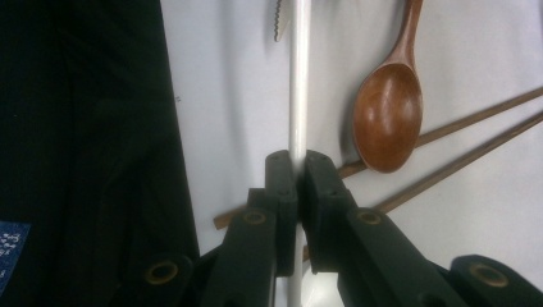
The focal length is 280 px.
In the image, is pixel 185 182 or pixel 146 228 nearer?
pixel 185 182

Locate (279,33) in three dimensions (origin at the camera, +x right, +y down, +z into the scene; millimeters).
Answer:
(5, -62, 143)

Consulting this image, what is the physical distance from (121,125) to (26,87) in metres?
0.054

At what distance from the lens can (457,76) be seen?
174 mm

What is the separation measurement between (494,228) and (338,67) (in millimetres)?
146

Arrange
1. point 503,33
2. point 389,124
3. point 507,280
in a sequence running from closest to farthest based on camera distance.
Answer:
1. point 507,280
2. point 389,124
3. point 503,33

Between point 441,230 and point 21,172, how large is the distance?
25.6cm

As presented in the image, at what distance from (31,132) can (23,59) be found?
0.141 ft

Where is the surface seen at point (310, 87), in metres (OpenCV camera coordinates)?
(0.024, -0.040, 0.164)

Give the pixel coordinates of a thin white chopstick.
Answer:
(297,77)

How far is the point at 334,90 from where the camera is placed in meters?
0.166

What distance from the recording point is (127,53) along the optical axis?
197 mm

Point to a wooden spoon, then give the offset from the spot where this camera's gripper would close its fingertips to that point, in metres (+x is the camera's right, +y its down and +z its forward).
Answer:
[388,115], offset (0.055, -0.029, 0.037)

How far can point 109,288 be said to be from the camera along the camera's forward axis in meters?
0.186

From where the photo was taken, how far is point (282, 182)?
8.4cm

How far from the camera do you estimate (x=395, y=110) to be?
0.493ft

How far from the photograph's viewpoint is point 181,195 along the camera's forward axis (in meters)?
0.195

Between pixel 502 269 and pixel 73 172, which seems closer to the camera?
pixel 502 269

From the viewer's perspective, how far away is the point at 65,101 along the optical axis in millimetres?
182
